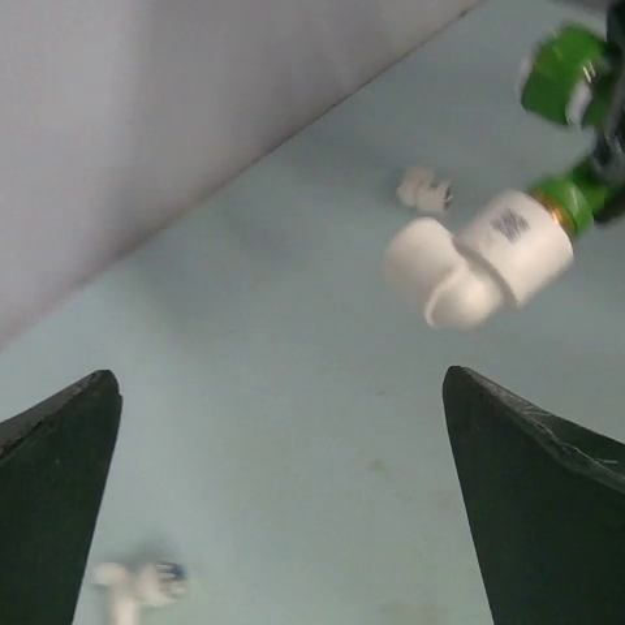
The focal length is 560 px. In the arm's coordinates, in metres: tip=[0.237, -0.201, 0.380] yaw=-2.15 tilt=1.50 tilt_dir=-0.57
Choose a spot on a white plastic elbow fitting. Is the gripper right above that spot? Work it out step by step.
White plastic elbow fitting: at (482, 267)
Where the gripper would land: (397, 594)
Gap right in the picture ≈ 0.067 m
Gap up in the picture ≈ 0.060 m
Picture right, in the arm's axes = (cos(yaw), sin(yaw)) = (cos(-2.15), sin(-2.15)) = (-0.547, -0.837)
Picture up, in the arm's axes = (-sin(yaw), cos(yaw)) = (0.837, -0.547)
Move = gap right × picture right + gap up × picture up = 0.067 × (-0.547, -0.837) + 0.060 × (0.837, -0.547) = (0.014, -0.089) m
New position = tip + move = (0.237, -0.201) + (0.014, -0.089) = (0.251, -0.290) m
Length of the move = √(0.014² + (-0.089)²) = 0.090 m
Lined up (within 0.02 m)? 0.090 ≥ 0.02, so no
